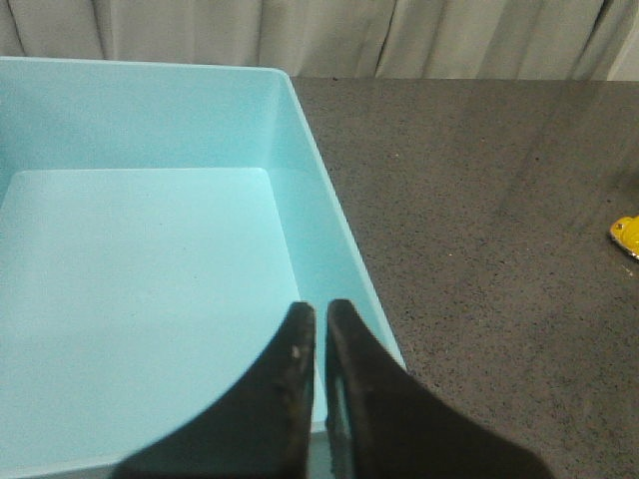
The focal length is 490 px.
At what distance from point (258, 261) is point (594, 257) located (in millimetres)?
319

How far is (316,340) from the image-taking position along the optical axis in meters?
0.09

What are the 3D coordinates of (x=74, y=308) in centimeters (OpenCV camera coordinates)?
(-16.4, 6.0, 33.1)

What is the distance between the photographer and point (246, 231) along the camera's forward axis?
40.9cm

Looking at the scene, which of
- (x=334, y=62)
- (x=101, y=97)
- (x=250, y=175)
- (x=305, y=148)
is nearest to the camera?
(x=305, y=148)

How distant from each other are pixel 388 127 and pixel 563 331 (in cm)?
30.1

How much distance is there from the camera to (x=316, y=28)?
1.972 feet

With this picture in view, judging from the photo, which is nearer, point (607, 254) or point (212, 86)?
point (212, 86)

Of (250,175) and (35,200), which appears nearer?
(35,200)

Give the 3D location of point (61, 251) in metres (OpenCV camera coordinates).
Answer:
(-0.190, 0.024, 0.365)

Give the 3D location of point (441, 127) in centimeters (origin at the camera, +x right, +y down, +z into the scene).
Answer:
(15.1, -11.4, 61.1)

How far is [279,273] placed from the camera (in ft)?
1.25

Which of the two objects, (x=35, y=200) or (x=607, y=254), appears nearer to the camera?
(x=35, y=200)

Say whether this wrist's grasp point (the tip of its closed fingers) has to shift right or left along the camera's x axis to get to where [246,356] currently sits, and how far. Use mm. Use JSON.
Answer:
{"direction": "left", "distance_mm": 48}

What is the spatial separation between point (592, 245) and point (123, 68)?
45.1cm

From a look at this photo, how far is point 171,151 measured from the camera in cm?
44.1

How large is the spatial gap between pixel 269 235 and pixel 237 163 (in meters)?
0.09

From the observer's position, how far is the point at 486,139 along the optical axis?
606 millimetres

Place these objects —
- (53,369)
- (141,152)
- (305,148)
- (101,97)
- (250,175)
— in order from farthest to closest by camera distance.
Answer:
(250,175) → (141,152) → (101,97) → (305,148) → (53,369)

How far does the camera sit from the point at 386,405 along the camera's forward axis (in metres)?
0.07

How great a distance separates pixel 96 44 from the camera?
560 millimetres

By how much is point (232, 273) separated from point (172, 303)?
0.05 m

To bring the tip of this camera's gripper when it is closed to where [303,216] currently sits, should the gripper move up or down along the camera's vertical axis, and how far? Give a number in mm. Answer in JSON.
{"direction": "up", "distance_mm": 36}

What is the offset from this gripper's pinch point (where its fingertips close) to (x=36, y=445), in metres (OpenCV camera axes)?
(-0.152, 0.088, 0.150)

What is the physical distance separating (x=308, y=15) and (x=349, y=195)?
0.25 meters

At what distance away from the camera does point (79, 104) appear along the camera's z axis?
39.5 cm

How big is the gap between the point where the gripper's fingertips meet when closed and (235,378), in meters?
0.21
